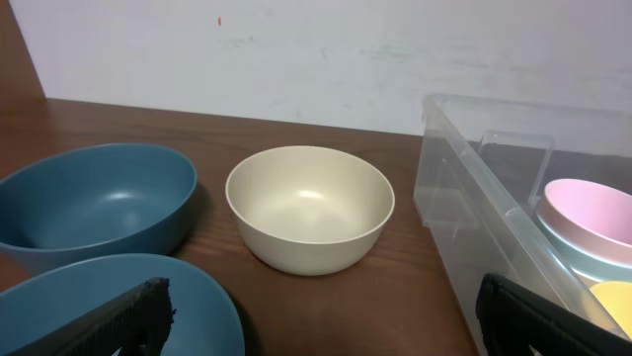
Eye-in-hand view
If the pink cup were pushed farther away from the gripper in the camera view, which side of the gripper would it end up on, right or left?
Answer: right
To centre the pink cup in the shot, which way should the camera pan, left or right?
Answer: right
